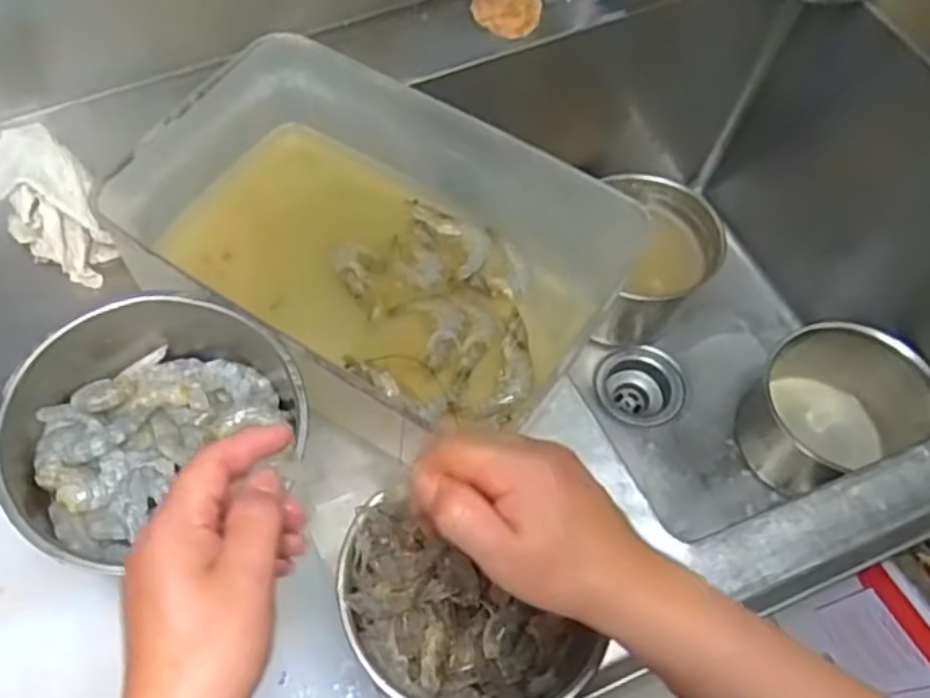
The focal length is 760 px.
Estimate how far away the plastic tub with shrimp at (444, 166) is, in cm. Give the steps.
Edges: (172, 113), (563, 372)
Actual size ≈ 37.7 cm
Size in pixels = √((563 − 172)² + (372 − 113)²) = 469 px
Depth = focal length × actual size / size in pixels = 760 × 37.7 / 469 = 61.1 cm
